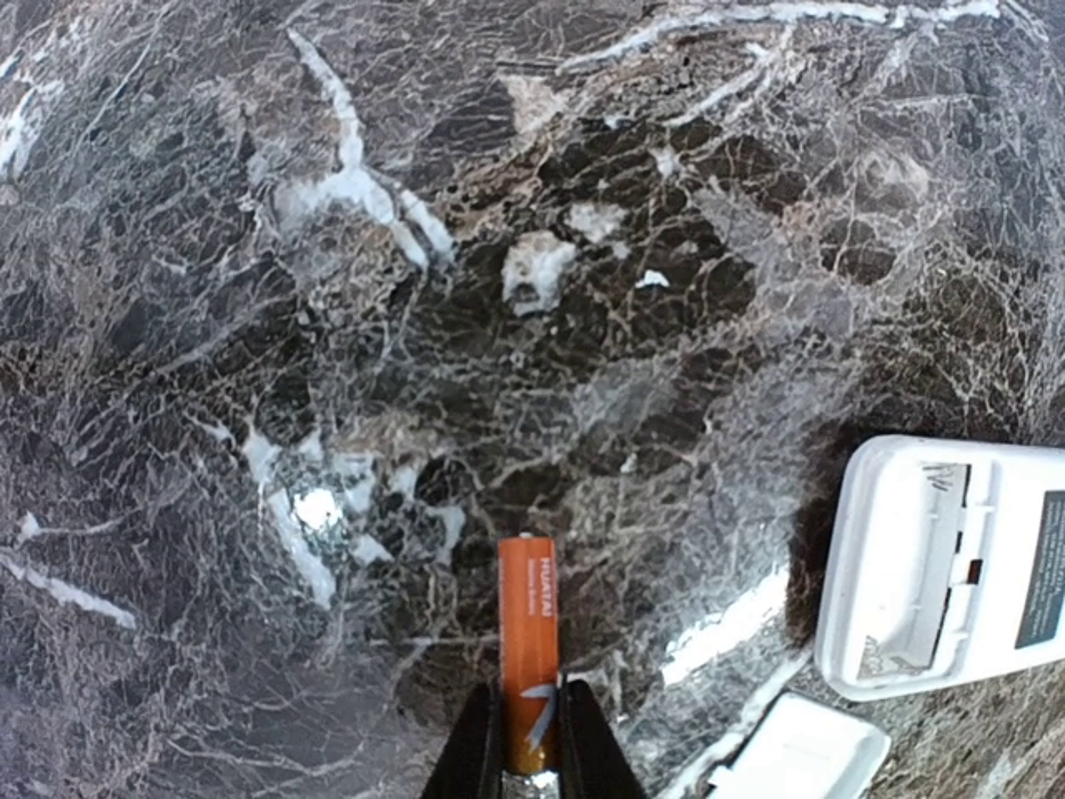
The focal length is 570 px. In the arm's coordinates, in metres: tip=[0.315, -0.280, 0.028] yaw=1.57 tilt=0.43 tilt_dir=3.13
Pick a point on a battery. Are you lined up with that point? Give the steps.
Battery: at (526, 556)
Spot straight below the gripper: (532, 704)
Error right in the image ≈ 0.000 m
Error up in the image ≈ 0.027 m
Image right, in the arm's axes = (cos(yaw), sin(yaw)) = (cos(1.57), sin(1.57)) = (0.001, 1.000)
Image up, in the arm's axes = (-sin(yaw), cos(yaw)) = (-1.000, 0.001)
Move = error right × image right + error up × image up = 0.000 × (0.001, 1.000) + 0.027 × (-1.000, 0.001) = (-0.027, 0.000) m
Target = tip + move = (0.315, -0.280) + (-0.027, 0.000) = (0.288, -0.280) m
Distance to move = √((-0.027)² + 0.000²) = 0.027 m
Lined up (within 0.02 m)? 0.027 ≥ 0.02, so no
